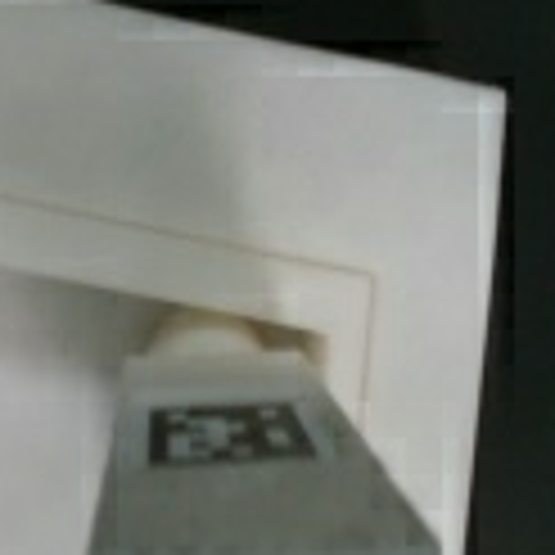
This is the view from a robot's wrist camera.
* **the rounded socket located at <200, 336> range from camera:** 0.131 m
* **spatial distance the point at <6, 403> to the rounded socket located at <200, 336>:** 0.046 m
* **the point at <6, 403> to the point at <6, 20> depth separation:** 0.028 m
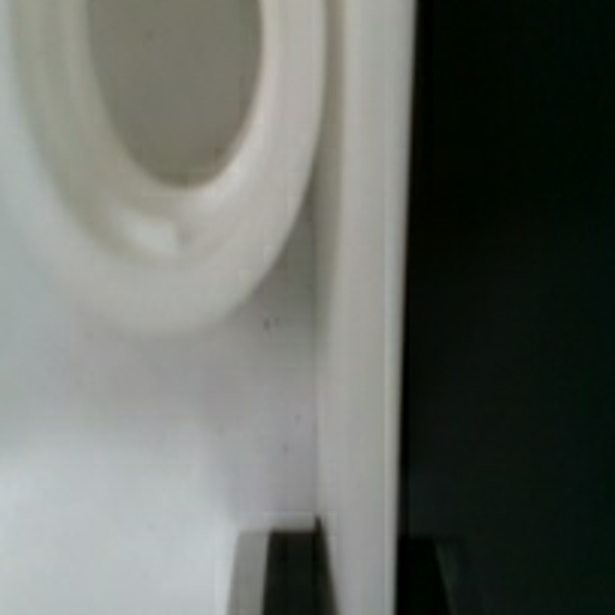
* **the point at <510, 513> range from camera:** 0.105 m
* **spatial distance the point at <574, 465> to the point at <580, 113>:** 0.043 m
